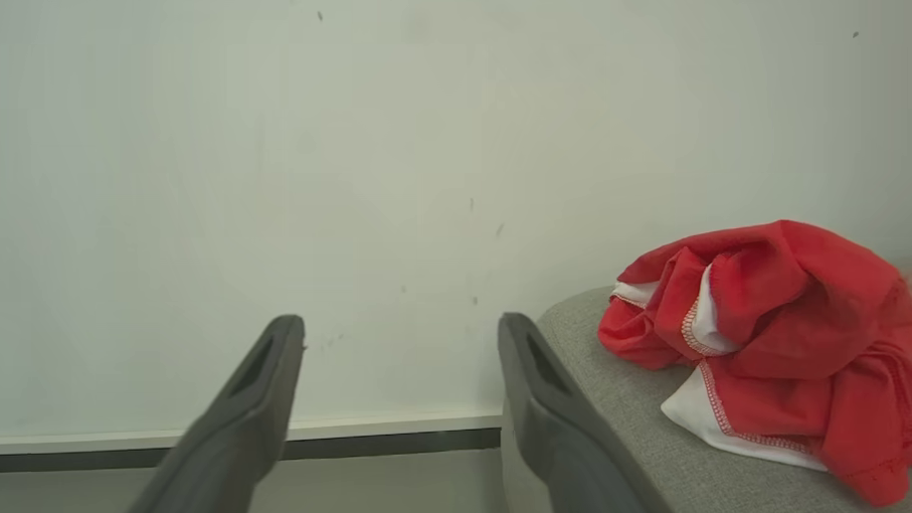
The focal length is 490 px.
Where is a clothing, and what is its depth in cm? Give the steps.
Pixel: (767, 304)
Edge pixels: (758, 456), (839, 236)
Span in the image = √((839 − 758)² + (456 − 236)²) = 234 px
Real span ≈ 12.6 cm
Distance from the camera = focal length × real span / span in the image = 490 × 12.6 / 234 = 26.4 cm
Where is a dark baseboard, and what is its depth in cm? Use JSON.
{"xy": [388, 445], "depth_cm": 74.2}
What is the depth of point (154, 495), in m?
0.069
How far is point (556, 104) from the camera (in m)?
0.525
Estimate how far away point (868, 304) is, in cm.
22.1
